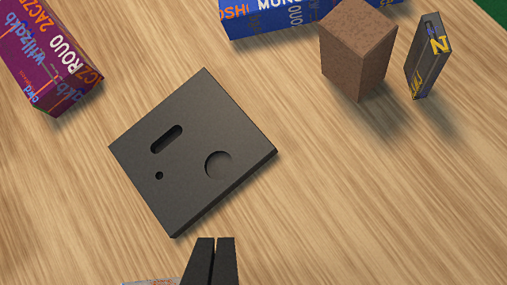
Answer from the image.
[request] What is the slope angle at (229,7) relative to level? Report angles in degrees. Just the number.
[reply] 0
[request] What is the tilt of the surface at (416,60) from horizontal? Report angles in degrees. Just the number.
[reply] 90
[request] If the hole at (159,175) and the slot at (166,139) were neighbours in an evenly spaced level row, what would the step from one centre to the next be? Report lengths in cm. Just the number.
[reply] 2.1
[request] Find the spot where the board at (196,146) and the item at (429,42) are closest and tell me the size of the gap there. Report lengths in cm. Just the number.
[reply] 7.5
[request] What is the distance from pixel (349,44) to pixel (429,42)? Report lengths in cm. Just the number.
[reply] 3.3
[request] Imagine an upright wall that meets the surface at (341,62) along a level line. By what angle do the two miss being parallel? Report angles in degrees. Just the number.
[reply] 0
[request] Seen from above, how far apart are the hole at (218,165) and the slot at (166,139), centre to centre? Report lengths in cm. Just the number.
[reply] 3.5
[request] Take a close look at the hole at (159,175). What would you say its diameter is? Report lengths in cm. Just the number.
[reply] 0.5
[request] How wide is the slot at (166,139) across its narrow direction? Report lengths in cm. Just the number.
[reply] 0.7
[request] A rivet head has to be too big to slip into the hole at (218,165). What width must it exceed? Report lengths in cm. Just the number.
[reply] 1.6
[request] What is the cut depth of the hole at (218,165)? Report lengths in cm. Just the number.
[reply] 0.4
